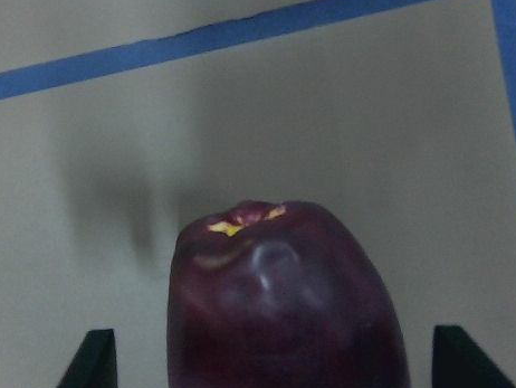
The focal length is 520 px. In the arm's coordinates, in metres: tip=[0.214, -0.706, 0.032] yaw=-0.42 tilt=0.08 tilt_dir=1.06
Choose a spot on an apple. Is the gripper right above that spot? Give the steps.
Apple: pixel (286, 320)
Where the gripper would land: (271, 338)
Offset right in the image ~ 0.004 m
Offset up in the image ~ 0.008 m
Image right, in the arm's axes = (cos(yaw), sin(yaw)) = (cos(-0.42), sin(-0.42)) = (0.913, -0.408)
Image up, in the arm's axes = (-sin(yaw), cos(yaw)) = (0.408, 0.913)
Move = offset right * image right + offset up * image up = 0.004 * (0.913, -0.408) + 0.008 * (0.408, 0.913) = (0.007, 0.006) m
Target = tip + move = (0.214, -0.706) + (0.007, 0.006) = (0.221, -0.700) m
Length of the move = sqrt(0.007**2 + 0.006**2) = 0.009 m
Lined up (within 0.02 m)? 0.009 < 0.02, so yes
